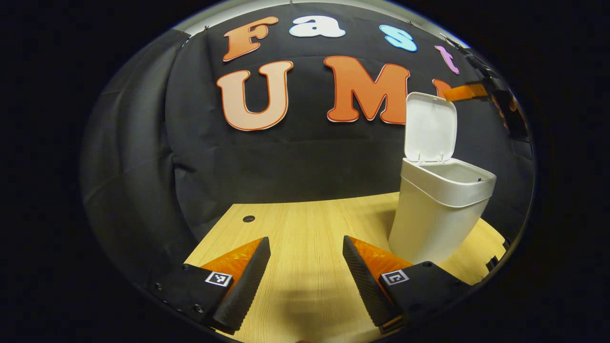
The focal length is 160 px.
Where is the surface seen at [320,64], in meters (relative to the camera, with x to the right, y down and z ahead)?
(0.055, -0.429, 0.390)

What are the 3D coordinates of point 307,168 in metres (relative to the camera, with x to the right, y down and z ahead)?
(0.013, -0.026, 0.587)

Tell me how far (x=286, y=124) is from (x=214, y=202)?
0.488 m

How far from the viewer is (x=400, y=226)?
1.039 ft

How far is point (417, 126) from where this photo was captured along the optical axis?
0.901 feet

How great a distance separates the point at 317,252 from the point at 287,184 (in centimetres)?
32.4

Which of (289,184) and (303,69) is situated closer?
(303,69)

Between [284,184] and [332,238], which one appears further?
[284,184]

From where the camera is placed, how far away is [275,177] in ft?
1.962

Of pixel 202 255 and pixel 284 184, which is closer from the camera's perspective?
pixel 202 255

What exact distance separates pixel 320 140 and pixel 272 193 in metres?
0.318

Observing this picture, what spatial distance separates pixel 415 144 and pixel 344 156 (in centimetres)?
30.2

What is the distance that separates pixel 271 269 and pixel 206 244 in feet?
0.935

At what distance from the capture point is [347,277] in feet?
1.000

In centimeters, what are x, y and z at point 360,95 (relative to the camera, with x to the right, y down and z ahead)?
(20.1, -32.0, 45.0)

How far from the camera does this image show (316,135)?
52.3cm

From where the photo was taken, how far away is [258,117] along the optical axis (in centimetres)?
47.0

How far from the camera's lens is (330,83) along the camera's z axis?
42.9 cm

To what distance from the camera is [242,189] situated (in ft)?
2.007

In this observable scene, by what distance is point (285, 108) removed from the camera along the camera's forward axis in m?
0.464

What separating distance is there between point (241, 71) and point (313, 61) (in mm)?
252
